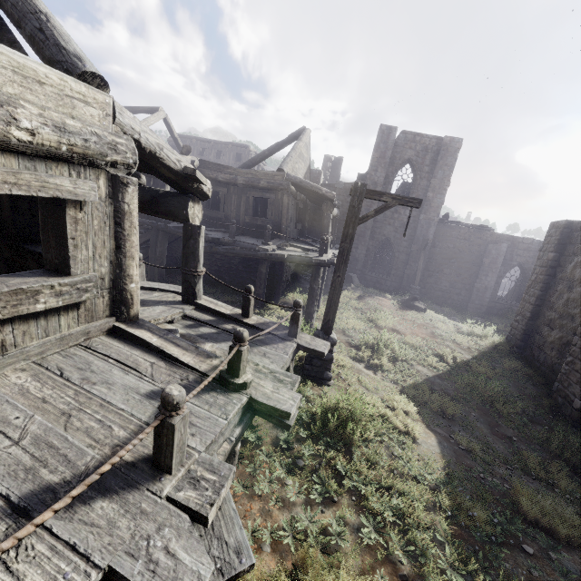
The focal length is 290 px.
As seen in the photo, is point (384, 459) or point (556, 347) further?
point (556, 347)

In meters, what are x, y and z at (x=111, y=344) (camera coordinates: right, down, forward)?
(-2.47, 0.74, 4.00)

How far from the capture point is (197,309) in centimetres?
636

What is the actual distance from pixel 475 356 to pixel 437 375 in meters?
3.11

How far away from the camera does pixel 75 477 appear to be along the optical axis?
2.20m

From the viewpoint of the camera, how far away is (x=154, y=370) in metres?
3.71

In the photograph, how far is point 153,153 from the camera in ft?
14.0

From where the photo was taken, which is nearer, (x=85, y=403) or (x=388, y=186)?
(x=85, y=403)

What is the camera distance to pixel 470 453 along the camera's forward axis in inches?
246

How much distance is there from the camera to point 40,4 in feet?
10.6

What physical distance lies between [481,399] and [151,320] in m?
9.83

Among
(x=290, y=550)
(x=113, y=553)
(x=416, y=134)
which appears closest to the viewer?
(x=113, y=553)

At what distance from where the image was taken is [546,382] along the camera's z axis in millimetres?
10484

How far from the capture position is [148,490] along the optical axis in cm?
227

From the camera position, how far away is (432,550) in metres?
3.61

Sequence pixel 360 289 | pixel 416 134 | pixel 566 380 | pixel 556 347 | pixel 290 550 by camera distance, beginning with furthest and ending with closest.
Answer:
pixel 416 134 > pixel 360 289 > pixel 556 347 > pixel 566 380 > pixel 290 550

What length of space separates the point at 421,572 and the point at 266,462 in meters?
2.28

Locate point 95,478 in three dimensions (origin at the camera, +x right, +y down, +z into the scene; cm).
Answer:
(-117, 114, 175)

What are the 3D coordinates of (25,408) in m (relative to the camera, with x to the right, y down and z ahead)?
(-2.38, 1.07, 2.61)

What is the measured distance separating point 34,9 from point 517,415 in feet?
42.3

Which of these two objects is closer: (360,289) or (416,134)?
(360,289)

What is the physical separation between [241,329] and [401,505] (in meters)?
3.35

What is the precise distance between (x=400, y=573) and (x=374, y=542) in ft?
1.20
